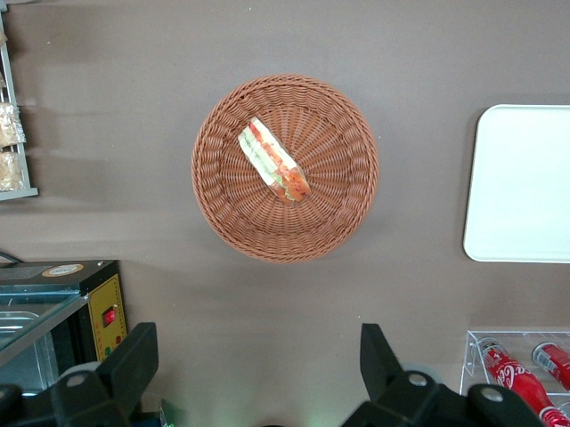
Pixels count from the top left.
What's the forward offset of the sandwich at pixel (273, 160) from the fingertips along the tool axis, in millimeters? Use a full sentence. The forward distance from the fingertips along the tool axis to the sandwich at pixel (273, 160) is 333 mm.
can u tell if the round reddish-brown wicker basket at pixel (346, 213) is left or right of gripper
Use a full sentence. Horizontally, the round reddish-brown wicker basket at pixel (346, 213) is offset from the gripper to the right.
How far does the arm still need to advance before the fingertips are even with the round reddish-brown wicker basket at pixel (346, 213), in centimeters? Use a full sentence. Measured along the approach axis, the fingertips are short of the round reddish-brown wicker basket at pixel (346, 213) by 41.5 cm.
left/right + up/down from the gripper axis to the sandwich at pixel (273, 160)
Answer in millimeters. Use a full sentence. The in-plane displacement from the gripper axis to the sandwich at pixel (273, 160) amounts to 5 mm left and 78 mm up.
